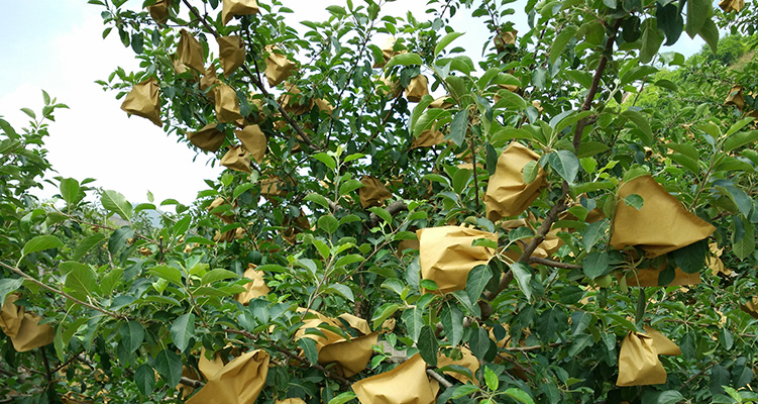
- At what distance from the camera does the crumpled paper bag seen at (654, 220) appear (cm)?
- Approx. 93.8 cm.
